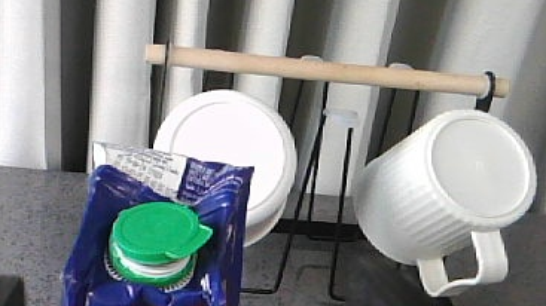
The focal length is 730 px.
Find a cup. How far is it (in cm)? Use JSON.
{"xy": [438, 193], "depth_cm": 42.6}
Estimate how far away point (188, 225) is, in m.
0.25
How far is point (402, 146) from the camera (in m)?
0.47
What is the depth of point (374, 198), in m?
0.48
